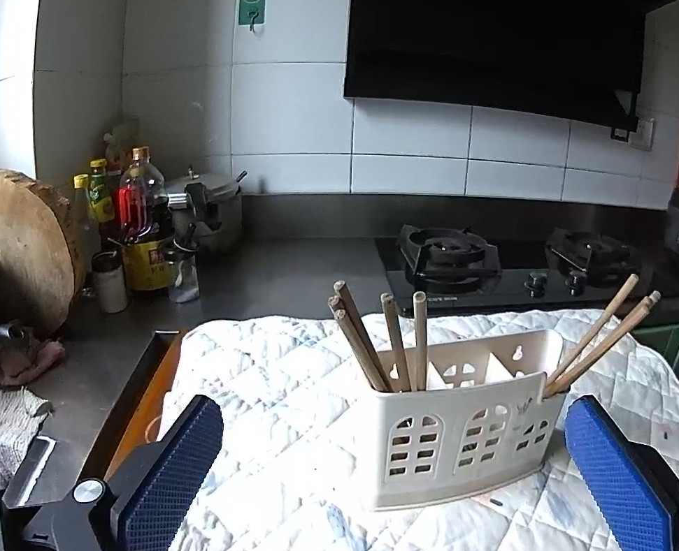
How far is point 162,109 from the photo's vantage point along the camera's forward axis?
1036 mm

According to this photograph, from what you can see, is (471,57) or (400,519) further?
(471,57)

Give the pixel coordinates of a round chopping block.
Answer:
(15,246)

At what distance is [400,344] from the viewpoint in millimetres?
257

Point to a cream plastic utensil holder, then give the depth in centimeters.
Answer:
(463,431), 31.7 centimeters

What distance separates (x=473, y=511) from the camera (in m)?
0.336

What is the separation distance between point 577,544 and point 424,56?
3.387ft

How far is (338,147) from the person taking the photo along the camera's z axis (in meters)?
1.107

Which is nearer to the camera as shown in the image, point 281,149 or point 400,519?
point 400,519

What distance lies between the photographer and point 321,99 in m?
1.057

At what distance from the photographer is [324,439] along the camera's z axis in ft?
1.438

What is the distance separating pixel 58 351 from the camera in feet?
1.896

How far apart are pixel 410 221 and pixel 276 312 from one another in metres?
0.548

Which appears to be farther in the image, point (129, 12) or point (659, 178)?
point (659, 178)

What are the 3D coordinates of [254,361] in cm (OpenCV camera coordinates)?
(-11.8, 11.6, 57.5)

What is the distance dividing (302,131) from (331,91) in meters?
0.128

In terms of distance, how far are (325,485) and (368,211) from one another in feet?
2.833

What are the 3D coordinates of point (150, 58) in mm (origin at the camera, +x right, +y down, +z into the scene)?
(-525, -576, 978)

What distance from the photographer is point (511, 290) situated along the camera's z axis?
2.830ft
